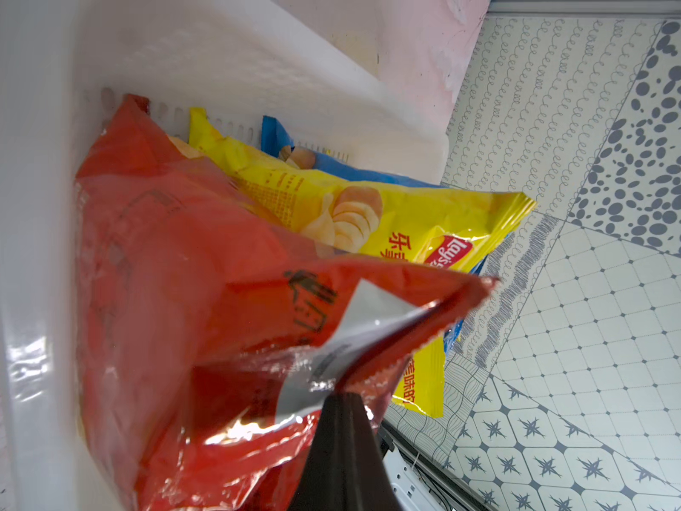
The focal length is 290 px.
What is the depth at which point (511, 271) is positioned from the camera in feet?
2.03

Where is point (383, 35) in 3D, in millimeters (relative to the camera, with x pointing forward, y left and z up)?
(323, -49, 237)

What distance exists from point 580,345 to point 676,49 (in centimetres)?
49.0

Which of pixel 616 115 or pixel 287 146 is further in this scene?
pixel 616 115

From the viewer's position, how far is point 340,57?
0.15m

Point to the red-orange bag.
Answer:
(185,288)

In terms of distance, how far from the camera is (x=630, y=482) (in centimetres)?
54.8

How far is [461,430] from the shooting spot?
0.74 m

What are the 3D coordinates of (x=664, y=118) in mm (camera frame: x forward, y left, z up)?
(459, -529, 210)

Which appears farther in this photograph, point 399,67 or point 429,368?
point 399,67

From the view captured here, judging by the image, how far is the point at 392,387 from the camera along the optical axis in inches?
3.95

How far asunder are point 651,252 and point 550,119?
0.919 ft

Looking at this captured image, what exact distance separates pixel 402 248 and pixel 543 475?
2.583 ft

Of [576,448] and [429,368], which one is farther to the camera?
[576,448]

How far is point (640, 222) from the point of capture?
49.1 centimetres

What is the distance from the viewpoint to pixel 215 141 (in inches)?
7.37

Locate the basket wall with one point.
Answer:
(27, 220)

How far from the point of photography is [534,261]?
591 mm

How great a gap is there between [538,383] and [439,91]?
1.955 ft
